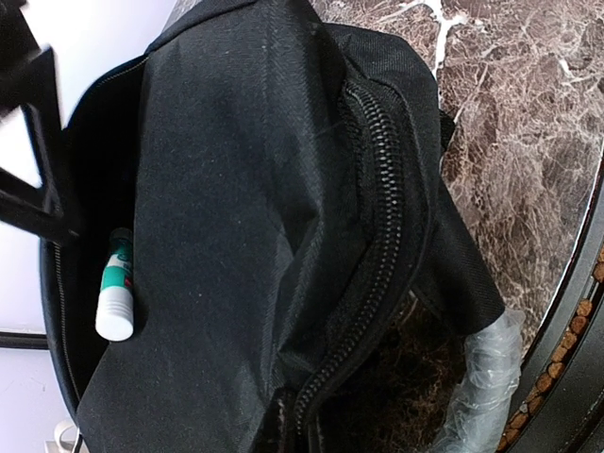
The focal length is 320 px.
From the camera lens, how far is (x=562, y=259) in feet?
0.335

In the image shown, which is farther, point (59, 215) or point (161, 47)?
point (161, 47)

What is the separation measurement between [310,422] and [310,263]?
42mm

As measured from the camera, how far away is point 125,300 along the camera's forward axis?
0.491ft

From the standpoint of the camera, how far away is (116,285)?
15.3 centimetres

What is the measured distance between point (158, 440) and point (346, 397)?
0.103 m

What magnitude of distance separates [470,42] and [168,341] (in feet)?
0.717

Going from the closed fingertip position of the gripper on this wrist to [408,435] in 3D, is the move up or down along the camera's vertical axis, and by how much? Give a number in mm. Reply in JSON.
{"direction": "down", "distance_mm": 52}

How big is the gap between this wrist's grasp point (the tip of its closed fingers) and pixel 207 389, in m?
0.051

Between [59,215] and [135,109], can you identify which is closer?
[59,215]

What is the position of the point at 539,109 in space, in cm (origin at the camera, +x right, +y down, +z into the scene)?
(11.4, -5.5, 11.3)

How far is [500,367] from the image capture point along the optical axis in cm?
9.8

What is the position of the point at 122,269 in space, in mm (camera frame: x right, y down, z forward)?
(-95, 23, 161)

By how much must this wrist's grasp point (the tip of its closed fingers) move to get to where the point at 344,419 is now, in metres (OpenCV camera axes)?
(0.027, 0.055, 0.068)

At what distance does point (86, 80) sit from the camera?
1.688 ft

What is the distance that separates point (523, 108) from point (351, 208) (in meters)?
0.114

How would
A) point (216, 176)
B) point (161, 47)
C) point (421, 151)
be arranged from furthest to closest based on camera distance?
point (161, 47) > point (216, 176) > point (421, 151)

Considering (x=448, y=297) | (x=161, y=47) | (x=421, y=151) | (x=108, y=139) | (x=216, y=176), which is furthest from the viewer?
(x=108, y=139)

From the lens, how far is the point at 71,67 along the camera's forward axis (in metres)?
0.483

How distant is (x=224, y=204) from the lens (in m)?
0.120

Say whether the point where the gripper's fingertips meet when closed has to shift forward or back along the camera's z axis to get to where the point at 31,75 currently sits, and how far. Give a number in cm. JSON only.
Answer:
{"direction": "back", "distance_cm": 2.0}

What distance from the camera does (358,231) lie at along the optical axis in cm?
8.0

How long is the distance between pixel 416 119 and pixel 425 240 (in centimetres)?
3.2

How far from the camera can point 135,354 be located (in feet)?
0.475

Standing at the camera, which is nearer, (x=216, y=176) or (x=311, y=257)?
(x=311, y=257)

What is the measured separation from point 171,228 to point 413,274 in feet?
0.348

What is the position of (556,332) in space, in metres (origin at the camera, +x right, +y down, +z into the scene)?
(0.109, 0.044, 0.099)
